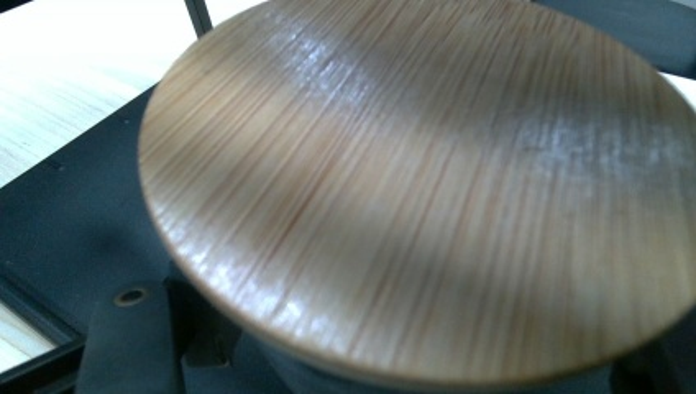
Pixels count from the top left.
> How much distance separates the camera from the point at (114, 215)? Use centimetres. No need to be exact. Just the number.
19
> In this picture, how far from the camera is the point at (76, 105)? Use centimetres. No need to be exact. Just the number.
26
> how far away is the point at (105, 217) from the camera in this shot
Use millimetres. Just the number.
186
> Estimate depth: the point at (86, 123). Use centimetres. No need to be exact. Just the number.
24
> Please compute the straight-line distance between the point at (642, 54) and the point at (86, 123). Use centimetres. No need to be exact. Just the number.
94
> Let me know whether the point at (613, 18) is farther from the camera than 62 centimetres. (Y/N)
Y.
